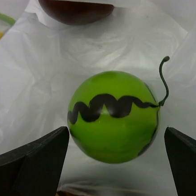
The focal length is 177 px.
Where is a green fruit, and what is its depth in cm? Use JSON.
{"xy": [113, 117], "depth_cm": 11.8}
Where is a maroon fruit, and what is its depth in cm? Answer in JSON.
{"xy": [75, 8], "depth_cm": 17.3}
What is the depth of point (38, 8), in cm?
23.3
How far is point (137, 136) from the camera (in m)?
0.123
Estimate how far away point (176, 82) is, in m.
0.199
